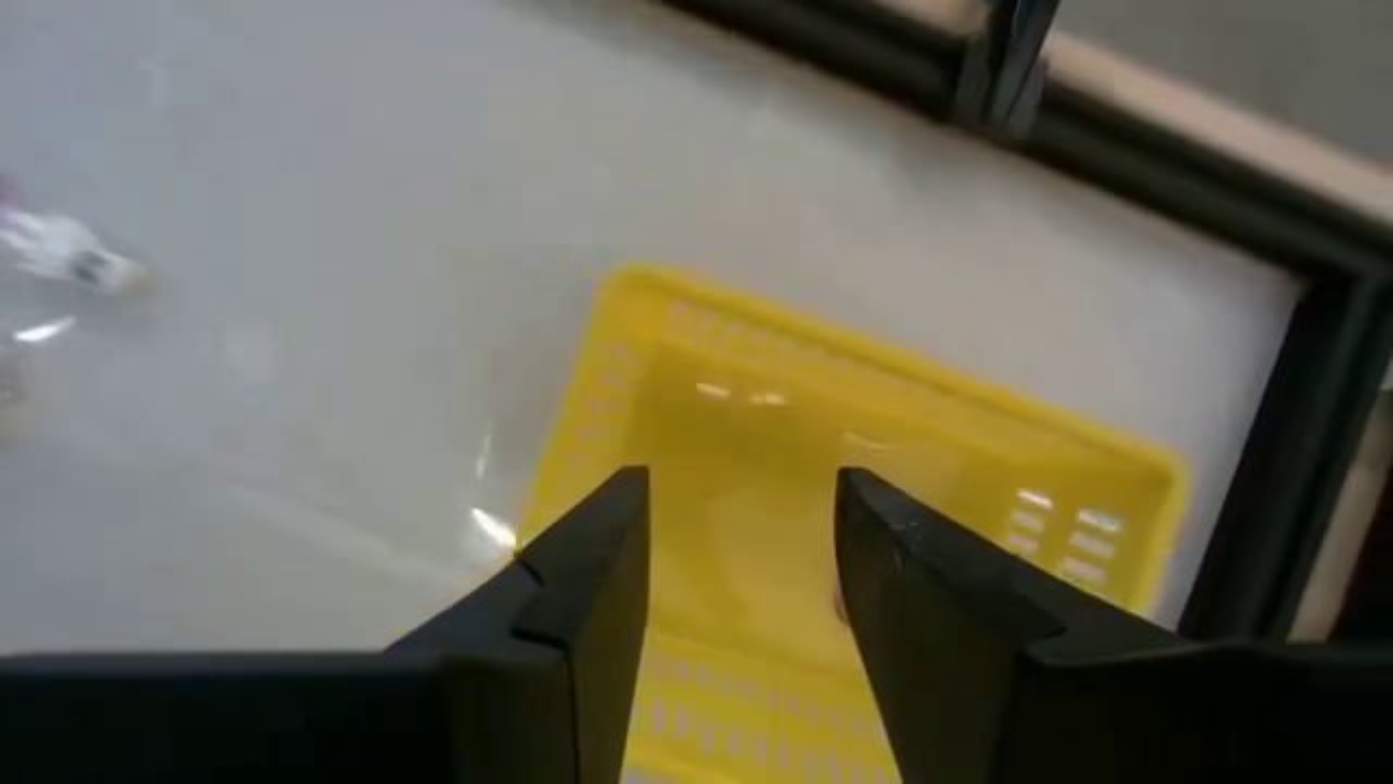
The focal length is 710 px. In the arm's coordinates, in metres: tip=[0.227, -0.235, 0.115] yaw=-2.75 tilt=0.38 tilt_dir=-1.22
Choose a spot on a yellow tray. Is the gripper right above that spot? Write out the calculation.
Yellow tray: at (736, 395)
Spot straight below the gripper: (722, 458)
Gap right in the image ≈ 0.004 m
Gap up in the image ≈ 0.019 m
Image right, in the arm's axes = (cos(yaw), sin(yaw)) = (cos(-2.75), sin(-2.75)) = (-0.924, -0.382)
Image up, in the arm's axes = (-sin(yaw), cos(yaw)) = (0.382, -0.924)
Move = gap right · image right + gap up · image up = 0.004 · (-0.924, -0.382) + 0.019 · (0.382, -0.924) = (0.004, -0.019) m
Target = tip + move = (0.227, -0.235) + (0.004, -0.019) = (0.231, -0.254) m
Length of the move = √(0.004² + (-0.019)²) = 0.019 m
Lined up (within 0.02 m)? 0.019 < 0.02, so yes
